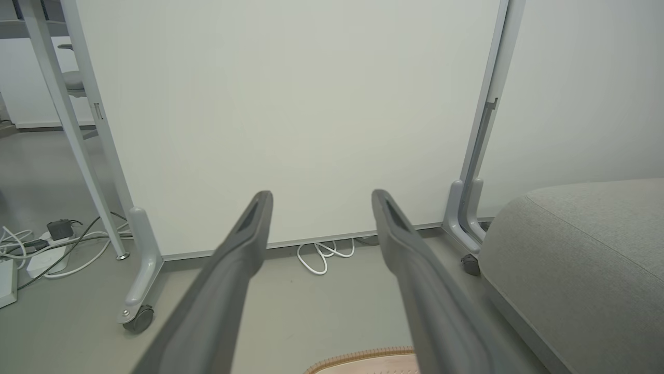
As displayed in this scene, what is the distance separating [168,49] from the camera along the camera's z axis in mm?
527

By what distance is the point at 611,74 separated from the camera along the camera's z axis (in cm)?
76.7

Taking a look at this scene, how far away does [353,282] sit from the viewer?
2.450 ft

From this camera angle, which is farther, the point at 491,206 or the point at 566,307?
the point at 491,206

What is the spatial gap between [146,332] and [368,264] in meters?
0.618

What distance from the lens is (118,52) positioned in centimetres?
50.9

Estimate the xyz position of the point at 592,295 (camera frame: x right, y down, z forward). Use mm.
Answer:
(415, 187, 382)

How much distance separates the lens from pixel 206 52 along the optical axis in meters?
0.544

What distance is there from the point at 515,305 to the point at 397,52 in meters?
0.637

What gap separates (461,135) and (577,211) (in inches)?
14.42

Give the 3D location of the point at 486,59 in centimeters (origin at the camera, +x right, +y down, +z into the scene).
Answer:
(42.2, -32.5, 68.0)

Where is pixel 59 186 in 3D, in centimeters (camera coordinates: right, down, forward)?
(-149.5, 4.1, 130.7)

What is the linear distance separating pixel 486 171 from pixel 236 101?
798 millimetres

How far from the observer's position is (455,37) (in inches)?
25.15

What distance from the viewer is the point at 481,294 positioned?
2.329 ft

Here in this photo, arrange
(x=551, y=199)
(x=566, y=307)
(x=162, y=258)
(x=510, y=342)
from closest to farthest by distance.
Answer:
1. (x=566, y=307)
2. (x=551, y=199)
3. (x=510, y=342)
4. (x=162, y=258)

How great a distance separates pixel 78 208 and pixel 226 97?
107.8 centimetres

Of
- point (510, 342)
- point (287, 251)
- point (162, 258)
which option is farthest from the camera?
point (287, 251)

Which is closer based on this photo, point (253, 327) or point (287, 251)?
point (253, 327)

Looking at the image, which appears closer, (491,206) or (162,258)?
(162,258)

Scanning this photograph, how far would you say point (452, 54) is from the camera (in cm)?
65.6

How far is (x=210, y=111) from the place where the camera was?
59.4 cm

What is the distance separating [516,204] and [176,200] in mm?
838
